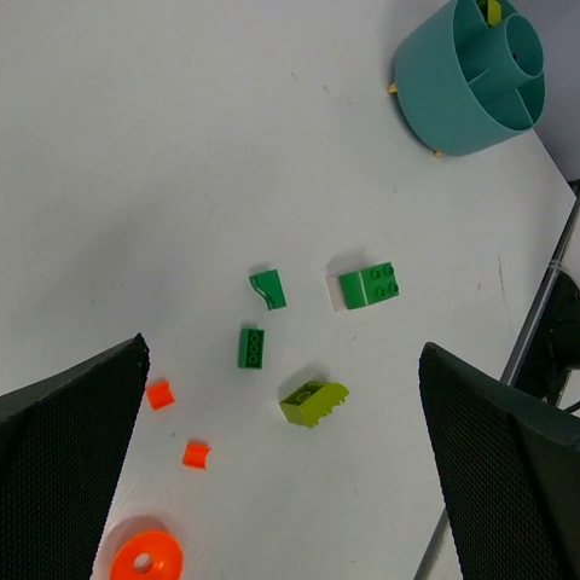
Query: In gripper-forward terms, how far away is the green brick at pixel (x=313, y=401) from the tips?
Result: About 9 centimeters.
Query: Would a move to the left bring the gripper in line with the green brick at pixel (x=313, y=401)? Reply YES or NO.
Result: NO.
